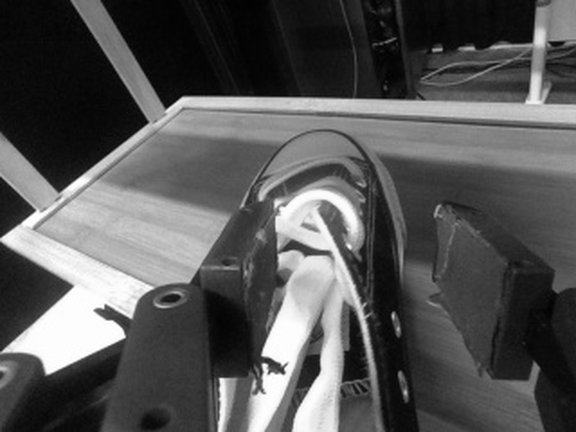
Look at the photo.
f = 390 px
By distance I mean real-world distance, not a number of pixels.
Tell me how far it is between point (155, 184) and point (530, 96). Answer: 141.9 cm
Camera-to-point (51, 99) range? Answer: 88.6 cm
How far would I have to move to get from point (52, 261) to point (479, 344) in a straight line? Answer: 29.9 cm
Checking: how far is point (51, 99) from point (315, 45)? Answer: 83.8 cm
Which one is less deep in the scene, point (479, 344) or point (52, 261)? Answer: point (479, 344)
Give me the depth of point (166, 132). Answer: 39.8 cm
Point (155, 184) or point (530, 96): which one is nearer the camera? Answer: point (155, 184)
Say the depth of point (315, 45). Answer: 135.0 cm
